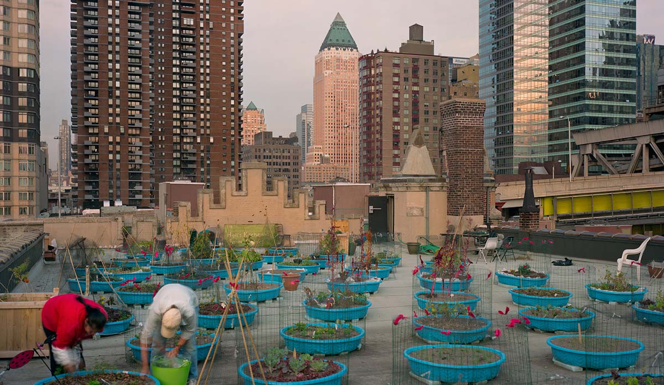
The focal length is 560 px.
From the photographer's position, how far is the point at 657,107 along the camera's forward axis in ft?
227

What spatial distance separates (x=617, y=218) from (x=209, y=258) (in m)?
31.4

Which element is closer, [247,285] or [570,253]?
[247,285]

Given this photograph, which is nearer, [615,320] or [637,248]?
[615,320]

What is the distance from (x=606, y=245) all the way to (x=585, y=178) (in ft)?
66.3

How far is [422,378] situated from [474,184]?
2141 cm

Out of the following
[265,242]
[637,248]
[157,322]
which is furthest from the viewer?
[265,242]

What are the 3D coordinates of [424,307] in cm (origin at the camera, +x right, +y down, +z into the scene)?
(225, 282, 1365)

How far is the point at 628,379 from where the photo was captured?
7383mm

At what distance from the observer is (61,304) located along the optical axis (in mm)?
7184

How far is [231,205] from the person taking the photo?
103 feet

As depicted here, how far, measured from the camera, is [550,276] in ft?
63.0

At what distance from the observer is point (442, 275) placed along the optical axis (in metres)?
14.3

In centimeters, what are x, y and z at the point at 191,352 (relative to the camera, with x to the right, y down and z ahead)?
(-198, 225, 787)

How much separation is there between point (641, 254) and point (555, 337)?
34.1 ft

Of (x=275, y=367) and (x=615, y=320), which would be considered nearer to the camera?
(x=275, y=367)

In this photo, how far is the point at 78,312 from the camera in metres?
7.05

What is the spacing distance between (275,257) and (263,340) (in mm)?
13114

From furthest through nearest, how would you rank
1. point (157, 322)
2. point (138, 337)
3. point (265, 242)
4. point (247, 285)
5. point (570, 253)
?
point (265, 242)
point (570, 253)
point (247, 285)
point (138, 337)
point (157, 322)

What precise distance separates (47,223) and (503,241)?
23013 mm

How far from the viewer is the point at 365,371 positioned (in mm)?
9352

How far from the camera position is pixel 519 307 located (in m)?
14.2

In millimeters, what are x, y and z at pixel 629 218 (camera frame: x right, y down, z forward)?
(21662, 1911, 40625)
